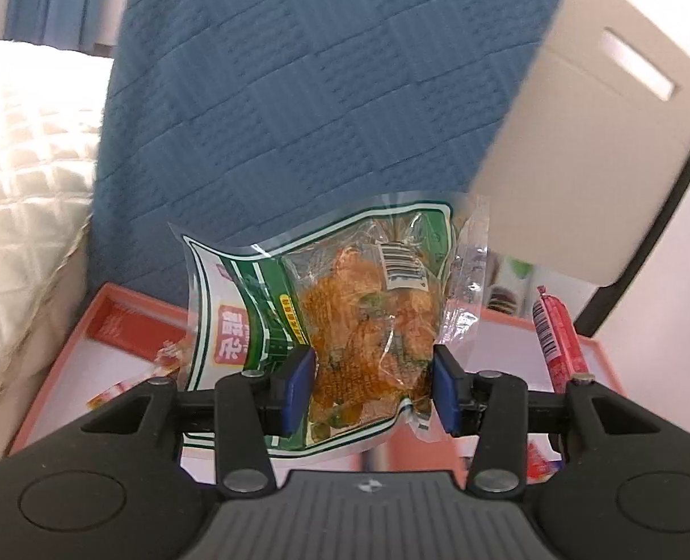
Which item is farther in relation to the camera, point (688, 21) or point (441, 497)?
point (688, 21)

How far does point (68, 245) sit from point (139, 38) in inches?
7.40

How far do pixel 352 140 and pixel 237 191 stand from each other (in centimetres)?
11.0

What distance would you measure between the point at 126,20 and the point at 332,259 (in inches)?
9.74

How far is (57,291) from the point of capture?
0.33 metres

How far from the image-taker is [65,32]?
1472 millimetres

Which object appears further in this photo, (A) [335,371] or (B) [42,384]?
(B) [42,384]

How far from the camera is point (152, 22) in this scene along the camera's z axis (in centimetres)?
24.1

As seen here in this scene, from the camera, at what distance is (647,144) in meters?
0.38

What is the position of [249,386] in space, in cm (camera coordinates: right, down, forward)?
(-2.4, 2.6, 10.1)

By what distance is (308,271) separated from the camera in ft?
0.53

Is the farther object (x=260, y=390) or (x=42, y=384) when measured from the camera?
(x=42, y=384)

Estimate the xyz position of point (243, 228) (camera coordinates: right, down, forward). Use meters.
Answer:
(-0.095, -0.048, 0.387)

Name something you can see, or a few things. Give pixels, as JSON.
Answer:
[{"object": "clear green-trimmed snack packet", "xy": [366, 331]}]

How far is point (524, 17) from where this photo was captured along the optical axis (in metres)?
0.25

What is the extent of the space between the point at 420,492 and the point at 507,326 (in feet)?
1.68

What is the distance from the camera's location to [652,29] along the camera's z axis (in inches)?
11.08

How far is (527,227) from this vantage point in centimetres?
47.4
